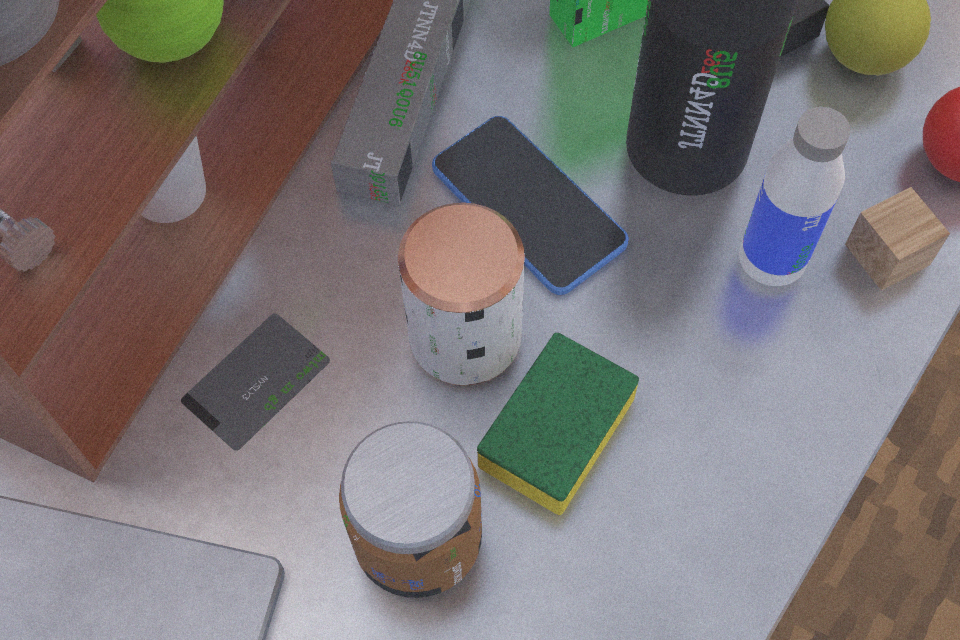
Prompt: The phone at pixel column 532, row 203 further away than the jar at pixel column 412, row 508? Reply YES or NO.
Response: YES

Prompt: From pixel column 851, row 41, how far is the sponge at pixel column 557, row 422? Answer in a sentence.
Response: The real-world distance between pixel column 851, row 41 and the sponge at pixel column 557, row 422 is approximately 35.6 cm.

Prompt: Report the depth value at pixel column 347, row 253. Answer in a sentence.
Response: The distance between the lens and pixel column 347, row 253 is 84.3 cm.

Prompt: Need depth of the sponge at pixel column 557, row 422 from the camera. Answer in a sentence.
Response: The sponge at pixel column 557, row 422 has a depth from the camera of 74.9 cm.

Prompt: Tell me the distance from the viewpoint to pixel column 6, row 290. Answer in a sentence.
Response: Seen from the camera, pixel column 6, row 290 lies at a depth of 66.6 cm.

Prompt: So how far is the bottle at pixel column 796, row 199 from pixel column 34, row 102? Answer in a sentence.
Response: A string stretched from the bottle at pixel column 796, row 199 to pixel column 34, row 102 would measure 45.6 cm.

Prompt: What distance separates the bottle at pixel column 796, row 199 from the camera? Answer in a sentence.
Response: The z-distance from the camera to the bottle at pixel column 796, row 199 is 73.6 cm.

